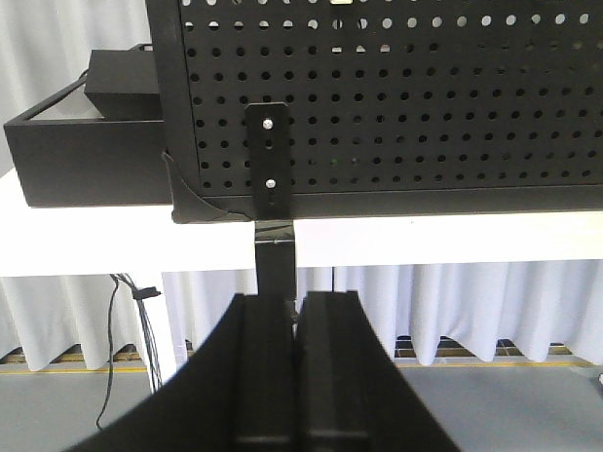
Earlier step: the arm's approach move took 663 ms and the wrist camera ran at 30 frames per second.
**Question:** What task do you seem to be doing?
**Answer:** It isn't clear from this view, but you are facing a black perforated panel on a white table, perhaps to work with something on it.

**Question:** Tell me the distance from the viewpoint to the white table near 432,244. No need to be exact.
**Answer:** 36 centimeters.

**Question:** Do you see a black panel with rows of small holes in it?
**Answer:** Yes, you do.

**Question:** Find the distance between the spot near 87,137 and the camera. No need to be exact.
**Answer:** 37 centimeters.

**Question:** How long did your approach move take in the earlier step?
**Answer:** 663 ms

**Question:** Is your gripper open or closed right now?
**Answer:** Your gripper looks closed, with its dark fingers together.

